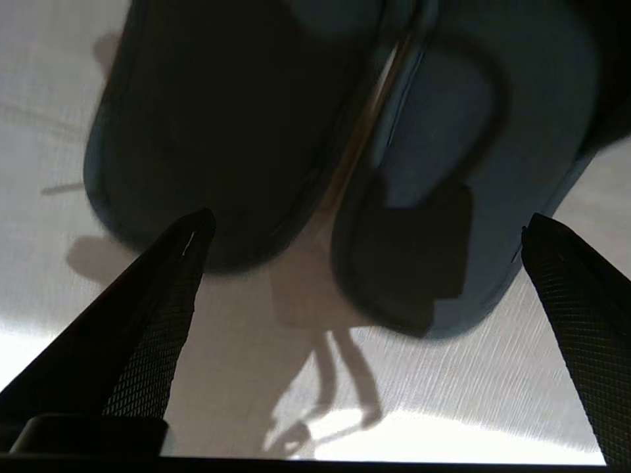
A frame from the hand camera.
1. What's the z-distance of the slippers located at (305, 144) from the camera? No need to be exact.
16 centimeters
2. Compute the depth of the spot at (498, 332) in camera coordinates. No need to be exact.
19 centimeters
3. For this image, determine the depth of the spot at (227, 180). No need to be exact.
16 centimeters
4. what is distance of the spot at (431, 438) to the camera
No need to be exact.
19 centimeters
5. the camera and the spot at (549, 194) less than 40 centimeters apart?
yes
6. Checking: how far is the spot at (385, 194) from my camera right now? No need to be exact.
17 centimeters
